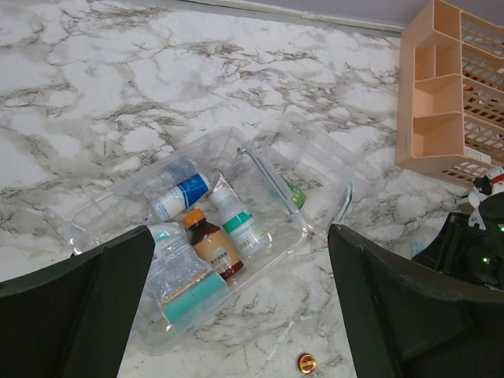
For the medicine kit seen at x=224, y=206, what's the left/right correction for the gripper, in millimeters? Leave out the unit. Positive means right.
-32
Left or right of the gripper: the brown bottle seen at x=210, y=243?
left
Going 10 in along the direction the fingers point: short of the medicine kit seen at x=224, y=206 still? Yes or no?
No
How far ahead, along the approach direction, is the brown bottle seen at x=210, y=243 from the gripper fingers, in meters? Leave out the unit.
0.123
